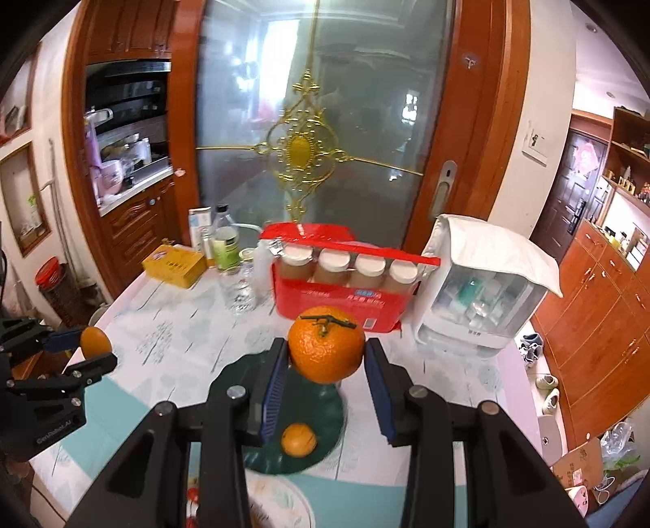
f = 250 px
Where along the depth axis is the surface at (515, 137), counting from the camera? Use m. I'd estimate 0.363 metres.
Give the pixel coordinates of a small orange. (299, 440)
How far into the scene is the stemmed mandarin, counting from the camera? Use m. Looks like 0.107 metres.
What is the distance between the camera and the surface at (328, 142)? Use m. Estimated at 0.512 metres.
